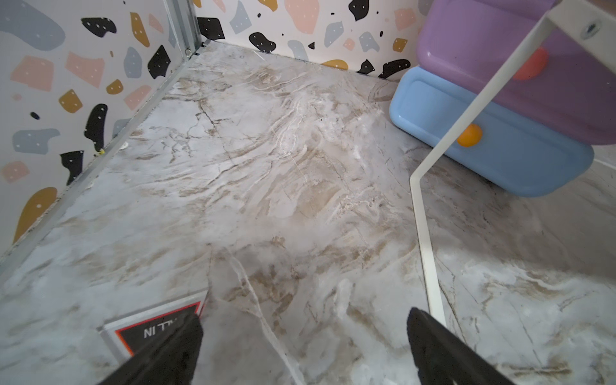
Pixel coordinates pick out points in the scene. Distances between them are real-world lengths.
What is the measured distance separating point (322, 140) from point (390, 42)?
247 mm

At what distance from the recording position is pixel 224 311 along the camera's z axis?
0.165m

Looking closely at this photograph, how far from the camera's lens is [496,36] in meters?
0.193

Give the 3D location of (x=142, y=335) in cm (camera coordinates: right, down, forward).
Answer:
(-11.3, 8.8, 15.1)

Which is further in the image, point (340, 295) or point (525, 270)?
point (525, 270)

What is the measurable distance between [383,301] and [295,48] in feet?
1.385

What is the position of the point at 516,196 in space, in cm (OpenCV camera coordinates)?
(26.3, -0.5, 26.8)

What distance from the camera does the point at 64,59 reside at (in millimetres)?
235

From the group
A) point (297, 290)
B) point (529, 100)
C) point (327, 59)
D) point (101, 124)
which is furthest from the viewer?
point (327, 59)

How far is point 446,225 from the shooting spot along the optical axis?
23.2 cm

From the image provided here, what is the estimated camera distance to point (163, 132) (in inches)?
10.02

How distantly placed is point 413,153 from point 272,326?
0.257 meters

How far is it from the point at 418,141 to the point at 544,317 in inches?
8.35

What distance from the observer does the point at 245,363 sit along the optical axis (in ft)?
0.490

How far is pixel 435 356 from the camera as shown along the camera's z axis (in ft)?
0.250

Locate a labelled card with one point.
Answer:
[156,328]

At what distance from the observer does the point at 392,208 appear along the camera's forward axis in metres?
0.236

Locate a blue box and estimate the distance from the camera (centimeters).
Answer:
[493, 143], 23.9 centimeters

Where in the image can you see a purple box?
(500, 60)

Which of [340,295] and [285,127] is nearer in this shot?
[340,295]
